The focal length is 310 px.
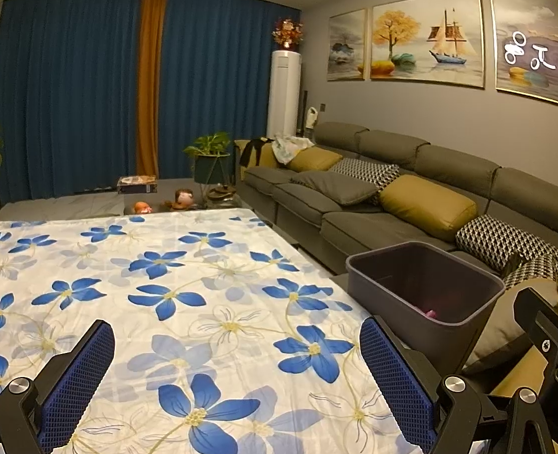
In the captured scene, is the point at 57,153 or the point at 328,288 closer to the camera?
the point at 328,288

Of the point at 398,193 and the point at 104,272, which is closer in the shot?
the point at 104,272

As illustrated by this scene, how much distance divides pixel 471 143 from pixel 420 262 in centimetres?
181.1

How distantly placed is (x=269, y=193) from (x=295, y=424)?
7.434ft

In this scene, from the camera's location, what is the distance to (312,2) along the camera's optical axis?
118.96 inches

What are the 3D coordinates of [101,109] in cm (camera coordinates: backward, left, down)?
(-272.7, 189.0, -131.8)

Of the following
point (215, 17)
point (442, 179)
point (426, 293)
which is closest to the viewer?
point (426, 293)

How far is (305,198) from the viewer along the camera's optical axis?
2050 mm

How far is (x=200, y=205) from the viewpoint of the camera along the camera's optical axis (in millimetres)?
1390

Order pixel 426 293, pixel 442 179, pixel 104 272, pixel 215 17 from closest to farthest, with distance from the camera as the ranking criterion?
pixel 104 272 → pixel 426 293 → pixel 442 179 → pixel 215 17

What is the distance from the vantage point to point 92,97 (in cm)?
262.9

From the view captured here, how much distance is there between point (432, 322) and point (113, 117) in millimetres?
3460

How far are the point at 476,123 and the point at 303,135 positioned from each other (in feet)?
7.19

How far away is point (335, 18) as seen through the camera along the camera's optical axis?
284.0 cm

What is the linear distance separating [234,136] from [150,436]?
3655mm

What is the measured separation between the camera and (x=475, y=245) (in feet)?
4.55

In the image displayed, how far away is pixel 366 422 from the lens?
0.849 feet

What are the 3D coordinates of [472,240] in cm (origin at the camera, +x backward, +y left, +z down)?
(-141.2, -105.9, 6.3)

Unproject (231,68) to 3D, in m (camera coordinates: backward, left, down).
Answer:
(-3.267, 0.517, -1.905)

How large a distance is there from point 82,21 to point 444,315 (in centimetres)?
380.5

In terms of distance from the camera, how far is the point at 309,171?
2.42m

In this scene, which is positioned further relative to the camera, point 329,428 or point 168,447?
point 329,428

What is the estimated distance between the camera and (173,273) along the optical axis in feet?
1.62
